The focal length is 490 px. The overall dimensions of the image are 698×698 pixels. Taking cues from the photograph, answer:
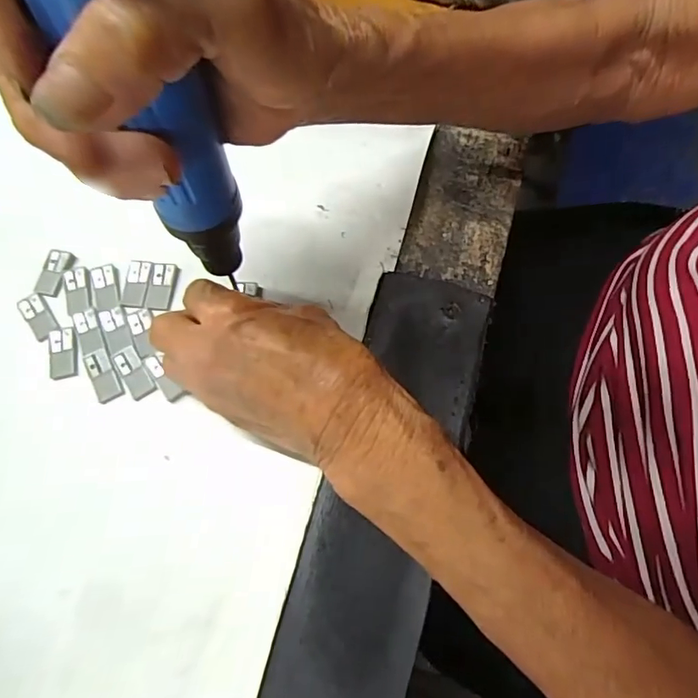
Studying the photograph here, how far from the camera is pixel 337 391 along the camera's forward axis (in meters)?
0.186

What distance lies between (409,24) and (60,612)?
284mm

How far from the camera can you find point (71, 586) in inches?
8.79

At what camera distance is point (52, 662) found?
21.1cm

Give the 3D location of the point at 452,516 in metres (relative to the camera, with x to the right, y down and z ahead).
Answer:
(0.038, 0.061, 0.179)

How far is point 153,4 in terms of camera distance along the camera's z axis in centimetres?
11.1

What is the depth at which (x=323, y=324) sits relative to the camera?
20.4cm

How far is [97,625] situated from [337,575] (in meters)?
0.110

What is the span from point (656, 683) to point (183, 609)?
0.182 meters

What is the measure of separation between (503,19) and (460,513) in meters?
0.204

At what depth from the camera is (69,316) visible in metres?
0.272

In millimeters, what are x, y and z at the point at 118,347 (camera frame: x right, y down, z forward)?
(-123, -1, 261)

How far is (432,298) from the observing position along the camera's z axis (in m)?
0.257

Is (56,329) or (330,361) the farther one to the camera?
(56,329)

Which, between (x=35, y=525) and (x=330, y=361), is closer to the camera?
(x=330, y=361)

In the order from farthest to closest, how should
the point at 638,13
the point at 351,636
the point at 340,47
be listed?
the point at 638,13
the point at 351,636
the point at 340,47

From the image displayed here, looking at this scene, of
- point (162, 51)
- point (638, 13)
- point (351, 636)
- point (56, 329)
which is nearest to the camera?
point (162, 51)

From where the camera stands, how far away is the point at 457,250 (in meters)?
0.281

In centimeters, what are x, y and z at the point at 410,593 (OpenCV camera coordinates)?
(2.6, 10.1, 20.2)

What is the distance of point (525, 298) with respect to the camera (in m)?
0.569

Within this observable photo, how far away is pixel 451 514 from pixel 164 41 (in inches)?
6.59

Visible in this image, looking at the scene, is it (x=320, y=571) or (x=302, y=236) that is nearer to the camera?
(x=320, y=571)

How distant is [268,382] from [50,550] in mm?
146
